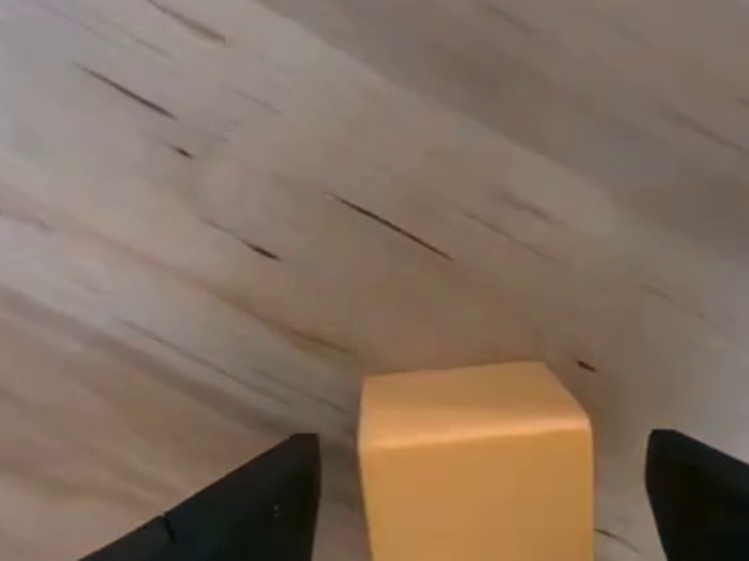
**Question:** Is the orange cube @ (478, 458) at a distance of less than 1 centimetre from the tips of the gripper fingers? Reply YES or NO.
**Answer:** NO

